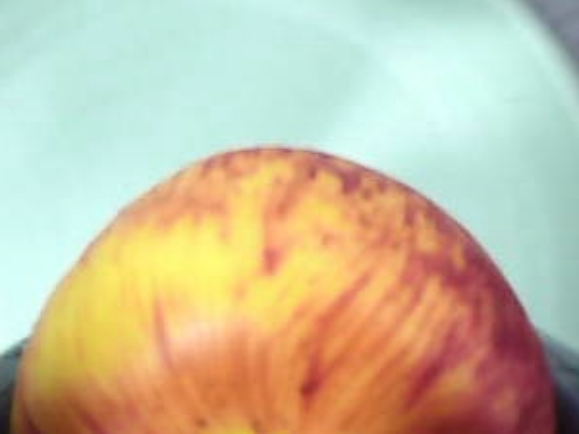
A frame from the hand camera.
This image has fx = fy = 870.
What is the distance between the camera and pixel (x=58, y=178)?
(1) 22.9cm (2) 49.4cm
1

depth of pixel (x=16, y=20)
(1) 11.6cm (2) 23.4cm
2

Which sits in front relative to the camera, pixel (x=101, y=217) or the apple seen at (x=282, y=396)?
(1) pixel (x=101, y=217) (2) the apple seen at (x=282, y=396)
2

how far away is pixel (x=448, y=359) from the camera in this shot
(1) 5.1cm (2) 8.9cm (3) 15.5cm
2

Is pixel (x=284, y=2) at less than 50cm from the camera?
(1) Yes (2) No
1

